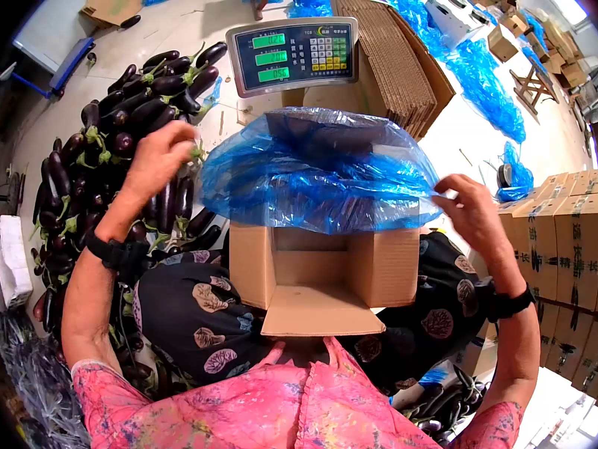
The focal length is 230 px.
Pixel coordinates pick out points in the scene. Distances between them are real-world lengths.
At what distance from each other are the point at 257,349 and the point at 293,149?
1.110 ft

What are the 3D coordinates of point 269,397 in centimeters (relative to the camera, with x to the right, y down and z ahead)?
(-3.6, 20.0, 21.0)

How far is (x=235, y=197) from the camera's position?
0.390 m

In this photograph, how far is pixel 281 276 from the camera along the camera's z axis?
1.855 ft

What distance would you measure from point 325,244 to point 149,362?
2.705 ft

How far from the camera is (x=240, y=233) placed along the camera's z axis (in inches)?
15.30

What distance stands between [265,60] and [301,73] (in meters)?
0.073

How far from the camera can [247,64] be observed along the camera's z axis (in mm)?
340

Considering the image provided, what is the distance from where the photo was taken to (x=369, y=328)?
288mm

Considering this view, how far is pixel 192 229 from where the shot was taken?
0.601 meters

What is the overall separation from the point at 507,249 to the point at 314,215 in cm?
29.3

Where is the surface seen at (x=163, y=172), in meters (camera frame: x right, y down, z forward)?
(-0.169, -0.066, 0.245)

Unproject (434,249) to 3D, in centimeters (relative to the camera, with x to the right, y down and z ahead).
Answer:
(27.3, 4.8, 40.5)

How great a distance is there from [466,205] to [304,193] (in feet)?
0.805

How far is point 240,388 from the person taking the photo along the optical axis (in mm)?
224

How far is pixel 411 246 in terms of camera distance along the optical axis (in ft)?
1.186

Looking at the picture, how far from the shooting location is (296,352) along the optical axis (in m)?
0.373

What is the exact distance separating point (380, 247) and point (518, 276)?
0.231 m
